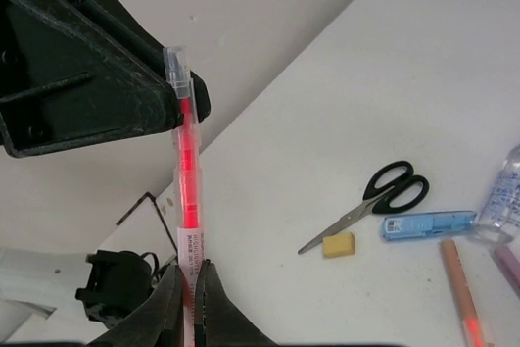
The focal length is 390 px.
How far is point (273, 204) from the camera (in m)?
0.53
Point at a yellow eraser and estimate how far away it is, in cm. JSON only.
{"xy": [339, 245], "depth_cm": 41.7}
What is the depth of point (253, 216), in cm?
54.3
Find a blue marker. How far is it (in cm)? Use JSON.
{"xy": [428, 224], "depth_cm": 36.5}
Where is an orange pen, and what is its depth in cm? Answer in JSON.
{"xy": [466, 308], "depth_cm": 31.3}
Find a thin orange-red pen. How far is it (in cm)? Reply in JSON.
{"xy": [186, 171], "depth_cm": 12.9}
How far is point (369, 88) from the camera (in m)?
0.52
